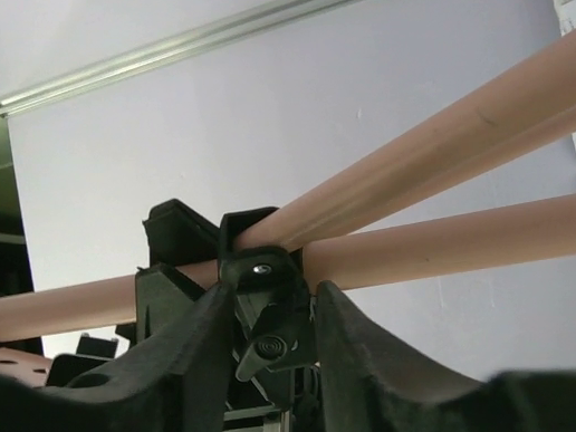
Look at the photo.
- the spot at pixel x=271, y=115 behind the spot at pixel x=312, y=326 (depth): 62 centimeters
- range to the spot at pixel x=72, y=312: 19 centimeters
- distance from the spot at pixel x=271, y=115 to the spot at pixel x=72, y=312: 62 centimeters
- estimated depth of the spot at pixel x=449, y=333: 66 centimeters
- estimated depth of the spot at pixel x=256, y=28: 79 centimeters
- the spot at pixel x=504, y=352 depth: 64 centimeters
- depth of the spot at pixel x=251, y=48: 79 centimeters
